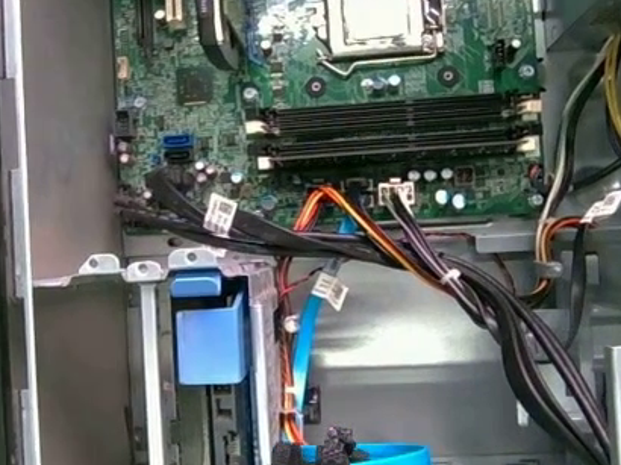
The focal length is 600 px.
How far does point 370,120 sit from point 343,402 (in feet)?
0.54

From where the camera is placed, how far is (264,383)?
216 mm

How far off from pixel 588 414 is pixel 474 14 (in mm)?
222

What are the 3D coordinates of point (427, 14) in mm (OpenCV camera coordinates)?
(66, -123, 342)

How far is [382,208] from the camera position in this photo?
0.34 metres

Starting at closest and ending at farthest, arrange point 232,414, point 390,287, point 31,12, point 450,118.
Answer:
point 232,414 < point 31,12 < point 450,118 < point 390,287

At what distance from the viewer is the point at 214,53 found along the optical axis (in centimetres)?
29.4

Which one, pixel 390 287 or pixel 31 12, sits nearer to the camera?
pixel 31 12

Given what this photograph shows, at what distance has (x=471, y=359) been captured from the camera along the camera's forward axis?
35.7 centimetres

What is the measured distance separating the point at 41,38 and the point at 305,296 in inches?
6.96

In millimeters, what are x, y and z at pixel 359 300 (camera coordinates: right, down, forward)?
(29, 41, 361)

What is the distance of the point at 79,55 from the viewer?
307 mm

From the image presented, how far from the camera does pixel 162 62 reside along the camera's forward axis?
35.2 cm

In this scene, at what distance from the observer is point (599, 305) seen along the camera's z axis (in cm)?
28.3

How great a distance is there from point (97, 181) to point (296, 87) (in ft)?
0.41

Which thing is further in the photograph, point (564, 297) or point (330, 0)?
point (330, 0)

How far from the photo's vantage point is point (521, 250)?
345mm

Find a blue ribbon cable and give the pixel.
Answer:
[373, 458]
